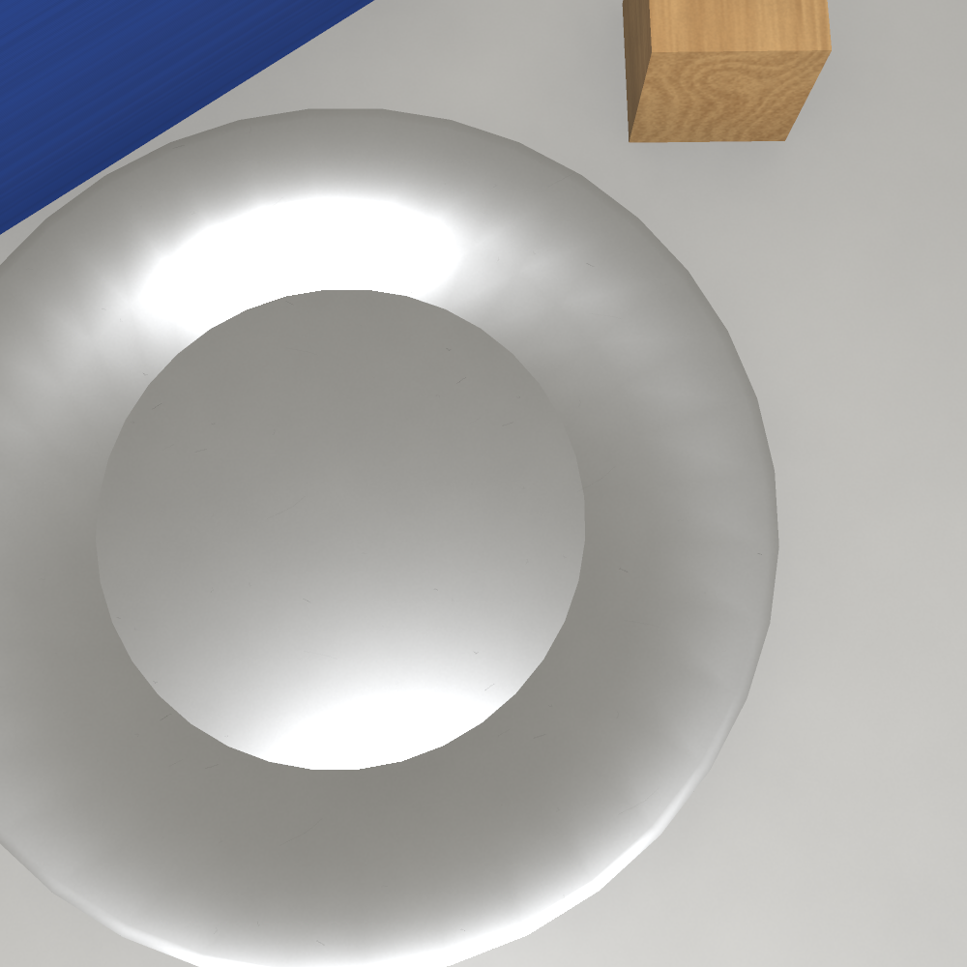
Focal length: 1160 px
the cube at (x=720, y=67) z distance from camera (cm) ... 30.4
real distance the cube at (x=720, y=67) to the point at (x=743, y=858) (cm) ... 20.6
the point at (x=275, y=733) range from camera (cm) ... 30.1
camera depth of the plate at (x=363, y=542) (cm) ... 31.2
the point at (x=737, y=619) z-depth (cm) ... 29.6
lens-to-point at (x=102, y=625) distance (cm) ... 30.6
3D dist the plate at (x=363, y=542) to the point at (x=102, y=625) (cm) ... 7.2
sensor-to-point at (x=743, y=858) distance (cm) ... 29.9
